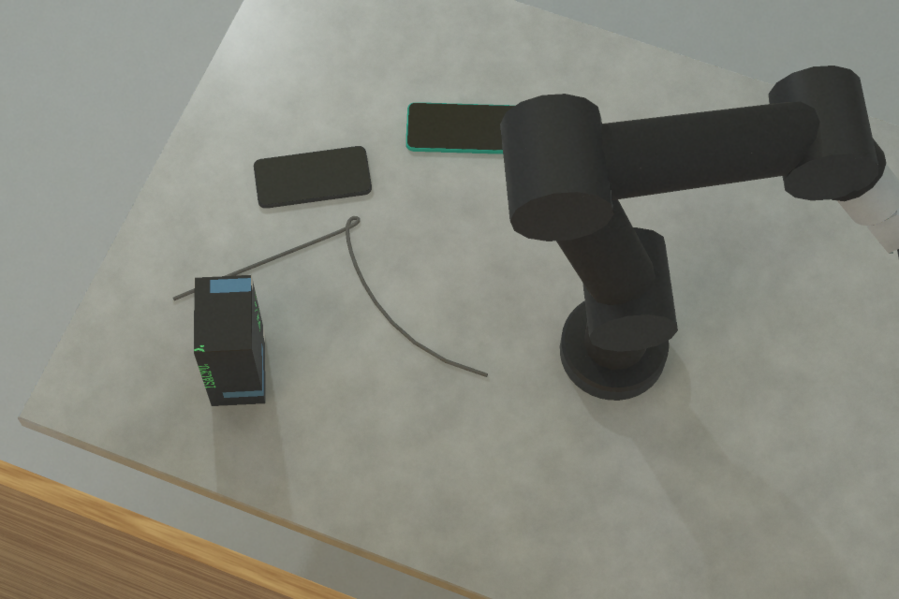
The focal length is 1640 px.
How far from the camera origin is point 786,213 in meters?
2.092

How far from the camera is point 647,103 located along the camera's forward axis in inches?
85.07

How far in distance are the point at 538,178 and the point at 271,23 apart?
2.604 feet

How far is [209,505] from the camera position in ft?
8.664

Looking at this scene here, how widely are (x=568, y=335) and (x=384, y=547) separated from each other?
0.337 m

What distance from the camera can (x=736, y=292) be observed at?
6.706 ft

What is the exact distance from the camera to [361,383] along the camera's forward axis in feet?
6.522

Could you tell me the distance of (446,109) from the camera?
2.144 metres

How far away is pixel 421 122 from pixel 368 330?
0.301m

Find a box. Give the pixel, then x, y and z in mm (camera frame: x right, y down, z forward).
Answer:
(229, 340), at (-245, 45, 1833)

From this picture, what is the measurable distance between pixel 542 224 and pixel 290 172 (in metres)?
0.612

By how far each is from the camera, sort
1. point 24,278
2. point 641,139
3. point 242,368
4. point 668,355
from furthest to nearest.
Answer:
1. point 24,278
2. point 668,355
3. point 242,368
4. point 641,139

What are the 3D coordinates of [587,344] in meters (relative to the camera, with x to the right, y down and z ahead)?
(0.165, 0.054, 1.957)

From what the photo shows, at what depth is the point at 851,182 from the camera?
1733 millimetres

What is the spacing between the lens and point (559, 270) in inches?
80.90

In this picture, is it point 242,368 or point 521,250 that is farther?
point 521,250

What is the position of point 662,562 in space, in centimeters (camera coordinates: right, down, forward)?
(24.6, 30.3, 189.6)

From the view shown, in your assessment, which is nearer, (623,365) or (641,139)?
(641,139)
